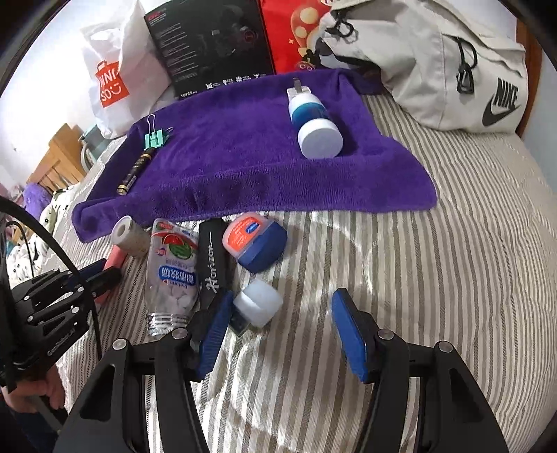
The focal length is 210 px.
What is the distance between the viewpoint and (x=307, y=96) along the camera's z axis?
6.91 inches

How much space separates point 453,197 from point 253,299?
7.02 inches

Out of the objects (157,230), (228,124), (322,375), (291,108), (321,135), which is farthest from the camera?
(228,124)

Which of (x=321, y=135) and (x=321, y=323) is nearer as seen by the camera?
(x=321, y=323)

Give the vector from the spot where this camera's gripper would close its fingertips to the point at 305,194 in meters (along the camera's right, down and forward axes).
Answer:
(0.014, -0.065, 0.014)

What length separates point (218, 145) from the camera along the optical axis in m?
0.215

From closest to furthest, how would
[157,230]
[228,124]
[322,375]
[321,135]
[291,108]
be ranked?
1. [322,375]
2. [157,230]
3. [321,135]
4. [291,108]
5. [228,124]

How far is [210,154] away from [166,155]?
75 mm

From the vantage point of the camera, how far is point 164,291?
0.111 m

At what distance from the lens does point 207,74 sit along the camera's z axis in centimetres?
29.4

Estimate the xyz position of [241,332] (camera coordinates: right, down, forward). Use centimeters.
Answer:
(-2.4, 5.6, 11.5)

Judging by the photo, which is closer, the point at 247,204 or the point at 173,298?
the point at 173,298

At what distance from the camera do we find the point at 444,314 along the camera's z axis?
100 millimetres

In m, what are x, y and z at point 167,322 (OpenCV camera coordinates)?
(-0.068, 0.050, 0.105)

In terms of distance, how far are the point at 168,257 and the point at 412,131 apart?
0.859 ft

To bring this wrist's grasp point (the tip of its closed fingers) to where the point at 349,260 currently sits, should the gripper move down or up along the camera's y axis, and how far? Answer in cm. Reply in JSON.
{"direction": "up", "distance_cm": 2.2}

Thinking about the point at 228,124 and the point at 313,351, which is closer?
the point at 313,351

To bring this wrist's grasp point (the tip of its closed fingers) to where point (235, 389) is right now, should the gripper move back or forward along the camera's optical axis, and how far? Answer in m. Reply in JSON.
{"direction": "back", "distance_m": 0.027}

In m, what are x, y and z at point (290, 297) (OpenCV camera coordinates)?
(0.004, 0.037, 0.127)

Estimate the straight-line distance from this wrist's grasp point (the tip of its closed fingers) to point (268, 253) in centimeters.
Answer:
2.9

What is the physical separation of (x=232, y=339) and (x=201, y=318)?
4.4 centimetres

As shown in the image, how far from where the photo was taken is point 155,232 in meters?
0.126

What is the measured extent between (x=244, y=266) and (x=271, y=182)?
2.25 inches

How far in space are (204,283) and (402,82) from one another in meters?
0.288

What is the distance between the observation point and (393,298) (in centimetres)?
11.4

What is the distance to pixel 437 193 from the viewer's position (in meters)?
0.143

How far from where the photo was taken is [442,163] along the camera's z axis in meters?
0.159
